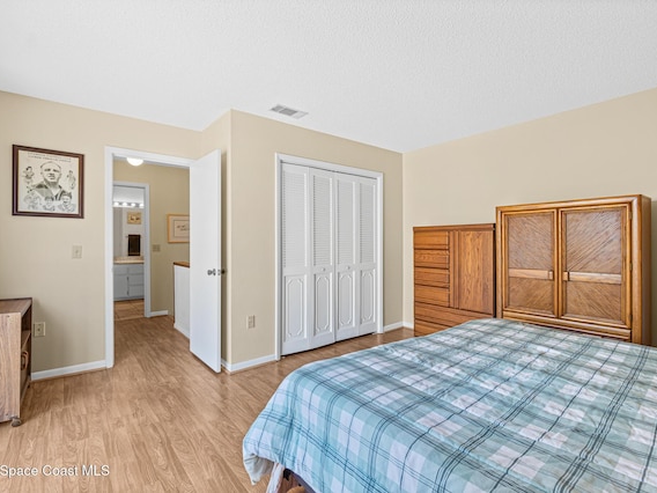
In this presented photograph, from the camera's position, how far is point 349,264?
13.3 feet

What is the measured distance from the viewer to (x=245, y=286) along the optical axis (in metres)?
3.19

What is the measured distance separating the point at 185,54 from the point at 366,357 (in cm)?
219

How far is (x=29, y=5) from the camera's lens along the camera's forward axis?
170cm

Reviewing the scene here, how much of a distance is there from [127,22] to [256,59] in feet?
2.47

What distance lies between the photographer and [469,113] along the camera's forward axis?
325cm

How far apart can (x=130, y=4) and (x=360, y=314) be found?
3554 millimetres

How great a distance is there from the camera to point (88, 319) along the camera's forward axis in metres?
3.01

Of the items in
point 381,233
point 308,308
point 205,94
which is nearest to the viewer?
point 205,94

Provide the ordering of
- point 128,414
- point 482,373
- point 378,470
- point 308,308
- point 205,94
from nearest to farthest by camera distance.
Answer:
point 378,470, point 482,373, point 128,414, point 205,94, point 308,308

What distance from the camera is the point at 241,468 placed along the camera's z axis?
5.92 ft

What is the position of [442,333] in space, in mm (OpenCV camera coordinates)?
(724, 555, 2124)

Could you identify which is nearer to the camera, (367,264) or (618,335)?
(618,335)

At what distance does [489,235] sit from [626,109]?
1476 millimetres

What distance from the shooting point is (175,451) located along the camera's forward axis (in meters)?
1.92

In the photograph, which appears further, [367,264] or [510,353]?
[367,264]

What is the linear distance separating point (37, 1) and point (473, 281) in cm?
376

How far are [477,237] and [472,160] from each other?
1081mm

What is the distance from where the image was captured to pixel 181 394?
2645 millimetres

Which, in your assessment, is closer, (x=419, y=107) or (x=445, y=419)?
(x=445, y=419)

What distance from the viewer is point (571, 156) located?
3.16 m

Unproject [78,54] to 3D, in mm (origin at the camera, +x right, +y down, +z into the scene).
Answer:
(-1643, -1255, 2149)

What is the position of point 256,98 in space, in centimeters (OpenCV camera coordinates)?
(-62, -127, 285)
